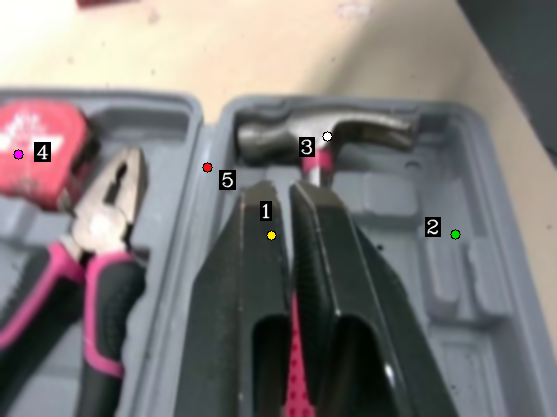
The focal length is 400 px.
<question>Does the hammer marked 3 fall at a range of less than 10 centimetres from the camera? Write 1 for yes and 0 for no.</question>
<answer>0</answer>
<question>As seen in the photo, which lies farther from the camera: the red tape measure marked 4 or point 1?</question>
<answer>The red tape measure marked 4.</answer>
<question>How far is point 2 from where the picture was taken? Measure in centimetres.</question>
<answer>16.5 centimetres.</answer>
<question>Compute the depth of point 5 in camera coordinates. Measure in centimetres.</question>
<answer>16.0 centimetres.</answer>
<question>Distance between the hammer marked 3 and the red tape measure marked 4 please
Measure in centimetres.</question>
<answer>13.0 centimetres.</answer>
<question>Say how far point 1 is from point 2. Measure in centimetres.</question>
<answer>12.1 centimetres.</answer>
